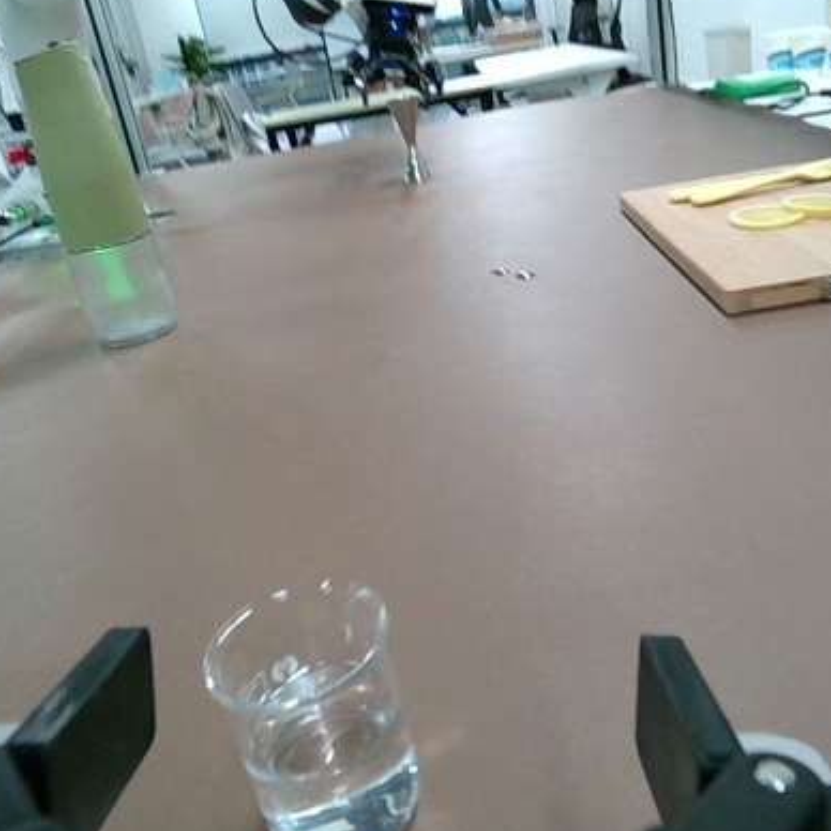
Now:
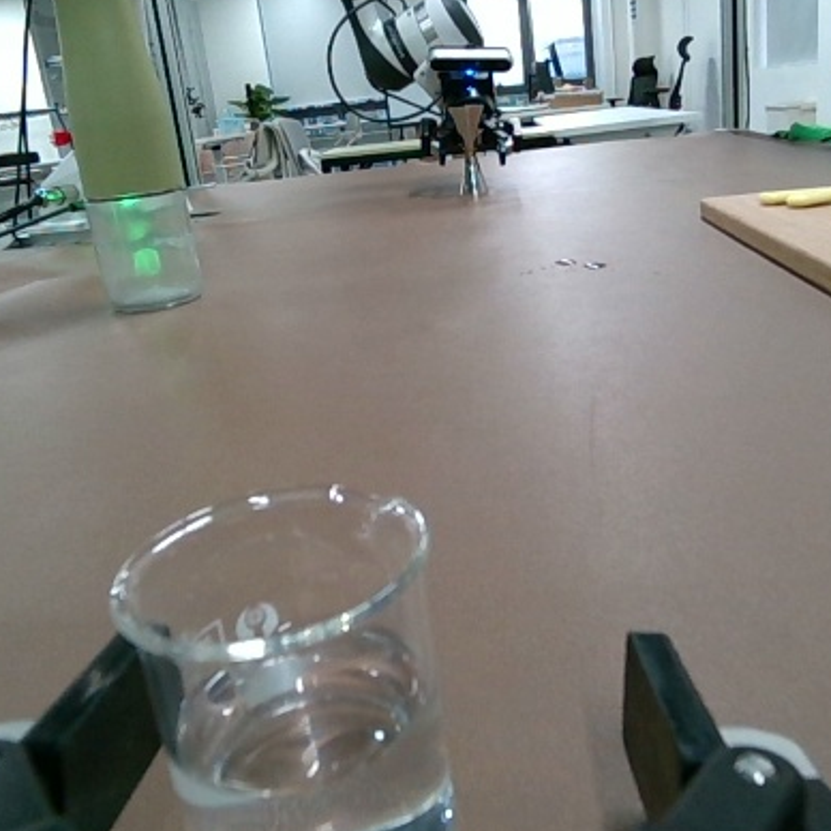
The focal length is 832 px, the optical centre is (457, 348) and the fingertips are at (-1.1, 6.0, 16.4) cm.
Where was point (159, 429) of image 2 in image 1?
[169, 478]
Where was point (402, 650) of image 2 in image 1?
[379, 677]
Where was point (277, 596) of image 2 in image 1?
[296, 650]
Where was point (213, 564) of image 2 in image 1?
[254, 639]
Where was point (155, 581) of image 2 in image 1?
[222, 663]
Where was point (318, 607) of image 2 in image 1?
[327, 648]
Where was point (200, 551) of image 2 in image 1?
[245, 634]
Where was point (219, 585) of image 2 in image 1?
[259, 651]
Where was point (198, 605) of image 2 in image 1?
[248, 668]
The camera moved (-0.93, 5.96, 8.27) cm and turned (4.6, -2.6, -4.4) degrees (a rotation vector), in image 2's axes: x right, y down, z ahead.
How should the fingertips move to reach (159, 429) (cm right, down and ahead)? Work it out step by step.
Match in image 1: (169, 478)
Lens distortion: small
Without the rotation = (169, 478) rotated by (-4.6, 2.6, 4.4) degrees = (195, 524)
Disparity in y = 524 - 429 = 95 px
Pixels from centre = 524 - 348 = 176 px
Depth = (focal length * move down - pixels from centre * move ahead) / disparity = (832 * 5.96 - 176 * 8.27) / 95 = (4958.72 - 1455.52) / 95 = 3503.2 / 95 = 36.9 cm
Right of the camera = (x - centre x) * depth / focal length = (159 - 457) * 36.9 / 832 = -13.2 cm
Down from the camera = (y - centre y) * depth / focal length = (429 - 348) * 36.9 / 832 = 3.6 cm
Offset = (right, down, depth) - fingertips = (-13.2, 3.6, 36.9) - (-1.1, 6.0, 16.4) = (-12.1, -2.4, 20.5) cm
Would closing now pinch that exact spot? no
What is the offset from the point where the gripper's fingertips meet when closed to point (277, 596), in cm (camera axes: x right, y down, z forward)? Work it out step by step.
Match in image 1: (296, 650)
Lens distortion: small
Without the rotation = (296, 650) rotated by (-4.6, 2.6, 4.4) degrees = (304, 713)
Disparity in y = 713 - 596 = 117 px
Pixels from centre = 713 - 348 = 365 px
Depth = (focal length * move down - pixels from centre * move ahead) / disparity = (832 * 5.96 - 365 * 8.27) / 117 = (4958.72 - 3018.55) / 117 = 1940.17 / 117 = 16.6 cm
Right of the camera = (x - centre x) * depth / focal length = (277 - 457) * 16.6 / 832 = -3.6 cm
Down from the camera = (y - centre y) * depth / focal length = (596 - 348) * 16.6 / 832 = 4.9 cm
Offset = (right, down, depth) - fingertips = (-3.6, 4.9, 16.6) - (-1.1, 6.0, 16.4) = (-2.5, -1.1, 0.2) cm
Would closing now pinch that exact spot? maybe
